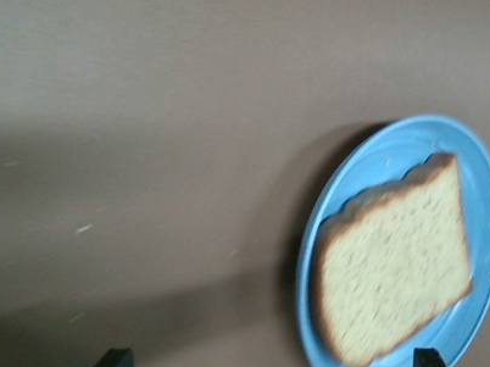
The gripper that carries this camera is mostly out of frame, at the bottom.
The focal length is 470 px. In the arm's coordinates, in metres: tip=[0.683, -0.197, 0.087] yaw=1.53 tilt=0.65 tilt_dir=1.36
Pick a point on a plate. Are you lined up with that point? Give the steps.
Plate: pixel (486, 181)
Spot straight below the gripper: (167, 271)
Offset right in the picture: about 0.250 m
Offset up in the picture: about 0.018 m
Picture right, in the arm's axes = (cos(yaw), sin(yaw)) = (cos(1.53), sin(1.53)) = (0.041, 0.999)
Picture up, in the arm's axes = (-sin(yaw), cos(yaw)) = (-0.999, 0.041)
Move = offset right * picture right + offset up * picture up = 0.250 * (0.041, 0.999) + 0.018 * (-0.999, 0.041) = (-0.008, 0.250) m
New position = tip + move = (0.683, -0.197) + (-0.008, 0.250) = (0.675, 0.053) m
Distance to move = sqrt((-0.008)^2 + 0.250^2) = 0.250 m
Lined up (within 0.02 m)? 0.250 >= 0.02, so no
